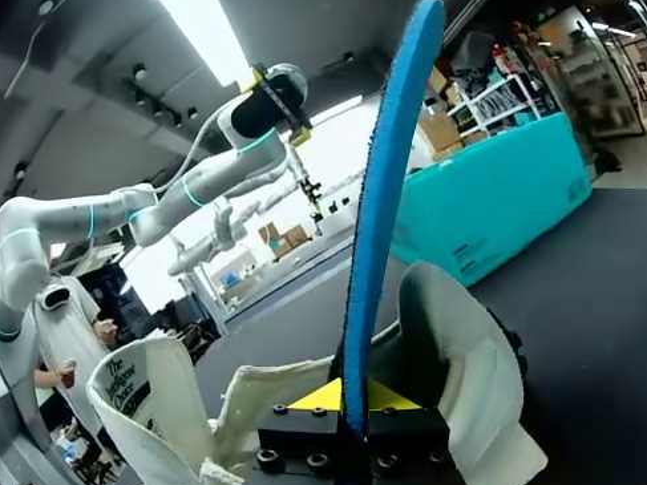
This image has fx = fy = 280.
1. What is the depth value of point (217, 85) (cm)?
About 330 cm.
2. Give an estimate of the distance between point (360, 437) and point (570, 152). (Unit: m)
About 0.45 m.
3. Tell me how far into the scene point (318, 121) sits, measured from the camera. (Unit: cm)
About 453 cm.
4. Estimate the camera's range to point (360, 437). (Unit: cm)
About 8 cm.
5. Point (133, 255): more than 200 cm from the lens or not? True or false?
True.
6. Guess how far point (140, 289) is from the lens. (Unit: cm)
About 478 cm.
